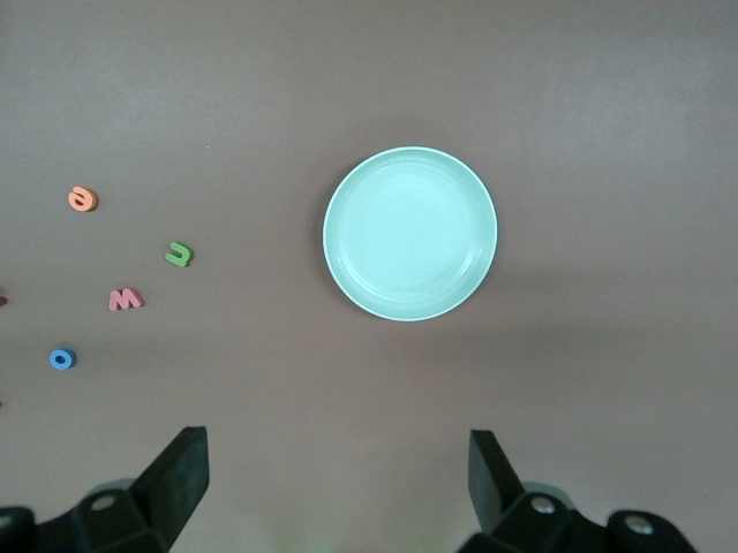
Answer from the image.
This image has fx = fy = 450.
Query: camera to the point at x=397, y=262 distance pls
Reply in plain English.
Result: That's 53.0 cm.
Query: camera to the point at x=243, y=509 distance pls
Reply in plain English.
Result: That's 60.3 cm.
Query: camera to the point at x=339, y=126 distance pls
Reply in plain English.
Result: That's 49.7 cm.
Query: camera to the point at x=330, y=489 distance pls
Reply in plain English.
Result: That's 60.2 cm.
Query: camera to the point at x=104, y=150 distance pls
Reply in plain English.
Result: That's 48.6 cm.
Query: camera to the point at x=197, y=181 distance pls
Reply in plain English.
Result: That's 50.0 cm.
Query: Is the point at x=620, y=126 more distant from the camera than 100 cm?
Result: Nope
